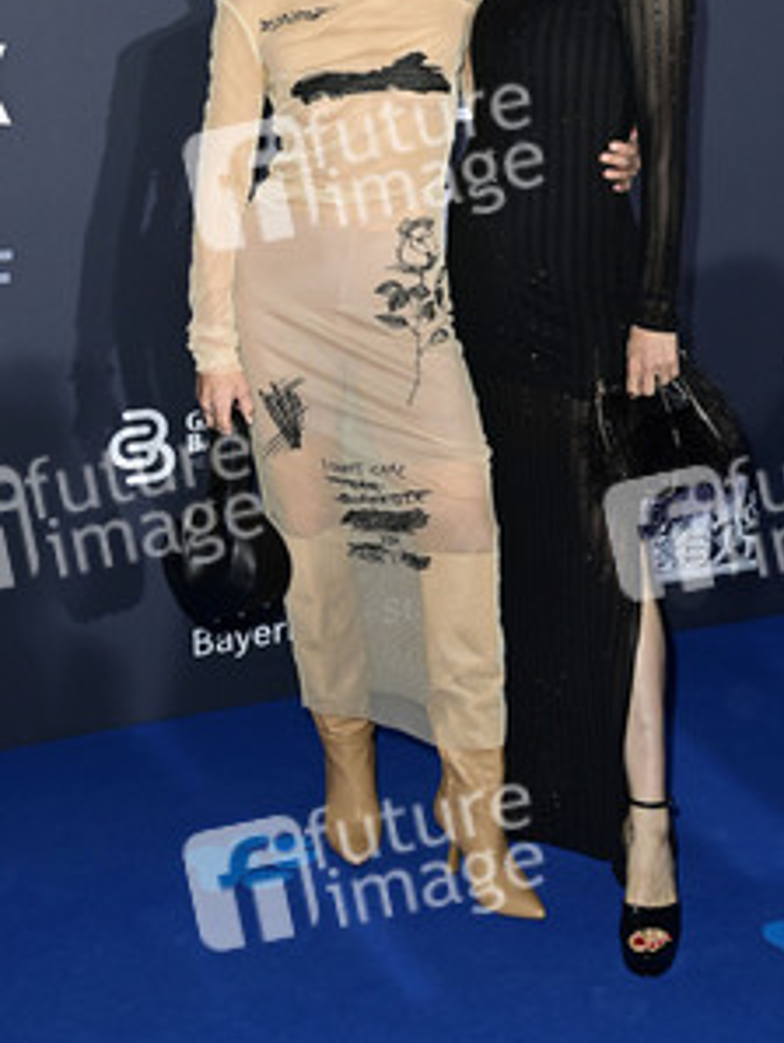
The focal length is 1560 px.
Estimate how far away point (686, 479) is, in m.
2.215
